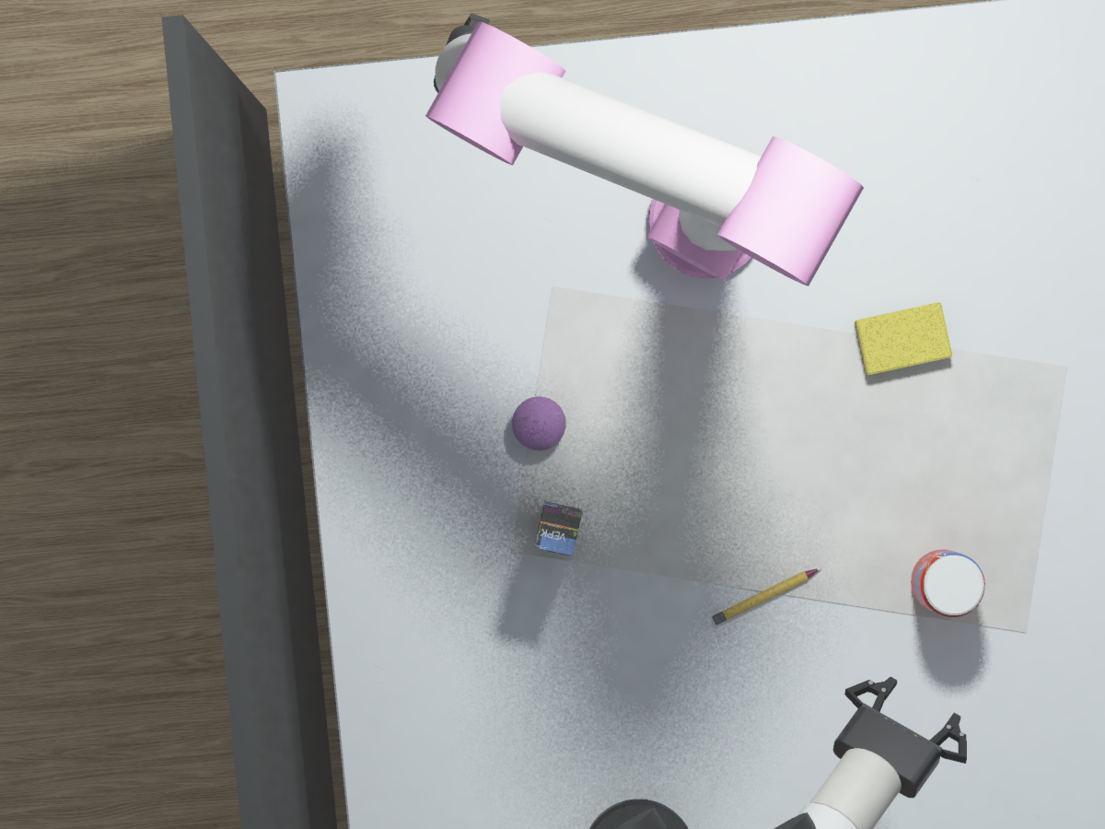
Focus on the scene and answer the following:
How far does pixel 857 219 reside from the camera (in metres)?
4.789

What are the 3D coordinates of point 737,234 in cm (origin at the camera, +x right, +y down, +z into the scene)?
(16.1, -15.7, 399.1)

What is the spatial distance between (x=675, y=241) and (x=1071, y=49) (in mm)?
489

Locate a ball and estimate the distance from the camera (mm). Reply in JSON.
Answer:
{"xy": [539, 423], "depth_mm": 4729}

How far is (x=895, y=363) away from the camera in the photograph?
4.752 meters

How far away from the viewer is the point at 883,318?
475.2cm

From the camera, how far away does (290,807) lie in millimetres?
4620

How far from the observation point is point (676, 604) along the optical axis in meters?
4.787

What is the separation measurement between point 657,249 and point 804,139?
0.196 metres

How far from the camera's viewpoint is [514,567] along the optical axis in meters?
4.787

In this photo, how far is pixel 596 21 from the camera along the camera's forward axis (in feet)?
17.826

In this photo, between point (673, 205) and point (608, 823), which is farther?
point (608, 823)

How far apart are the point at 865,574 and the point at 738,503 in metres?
0.152

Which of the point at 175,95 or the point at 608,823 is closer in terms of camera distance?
the point at 175,95

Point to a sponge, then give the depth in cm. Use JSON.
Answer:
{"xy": [903, 338], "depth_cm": 475.2}

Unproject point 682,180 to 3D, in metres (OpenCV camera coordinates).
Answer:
(0.115, -0.207, 4.044)

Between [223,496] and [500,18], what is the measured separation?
1.365 m

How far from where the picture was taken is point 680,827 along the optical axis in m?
4.751
